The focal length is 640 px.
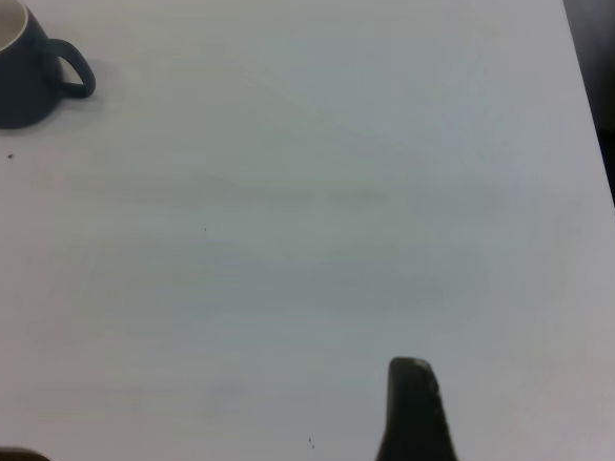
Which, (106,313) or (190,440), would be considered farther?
(106,313)

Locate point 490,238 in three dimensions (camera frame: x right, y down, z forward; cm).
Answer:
(14.7, 0.7, 51.8)

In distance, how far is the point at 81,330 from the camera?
47.8 cm

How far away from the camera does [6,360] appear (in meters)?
0.467

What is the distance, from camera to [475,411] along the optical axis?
0.455m

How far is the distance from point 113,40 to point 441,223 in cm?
35.2

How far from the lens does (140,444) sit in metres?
0.442

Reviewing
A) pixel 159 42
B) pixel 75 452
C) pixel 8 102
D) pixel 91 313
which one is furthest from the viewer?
pixel 159 42

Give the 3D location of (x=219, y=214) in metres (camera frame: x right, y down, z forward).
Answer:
(-0.073, -0.013, 0.525)

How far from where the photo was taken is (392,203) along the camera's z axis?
0.531 metres

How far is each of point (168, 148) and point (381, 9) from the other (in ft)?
0.830

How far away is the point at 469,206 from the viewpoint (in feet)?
1.741

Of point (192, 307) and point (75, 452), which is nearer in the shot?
point (75, 452)

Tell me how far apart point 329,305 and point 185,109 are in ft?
0.735

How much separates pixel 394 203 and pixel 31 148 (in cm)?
31.4

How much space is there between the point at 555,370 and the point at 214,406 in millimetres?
247

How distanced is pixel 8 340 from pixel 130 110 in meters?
0.221

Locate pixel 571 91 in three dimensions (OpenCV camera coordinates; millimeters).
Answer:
(239, -126, 586)

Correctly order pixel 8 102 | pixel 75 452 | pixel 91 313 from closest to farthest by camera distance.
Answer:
pixel 75 452 < pixel 91 313 < pixel 8 102

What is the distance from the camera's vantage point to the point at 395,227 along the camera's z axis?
0.521 meters

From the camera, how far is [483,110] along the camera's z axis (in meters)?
0.575

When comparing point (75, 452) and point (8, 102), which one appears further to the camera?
point (8, 102)

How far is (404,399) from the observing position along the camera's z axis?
0.349ft
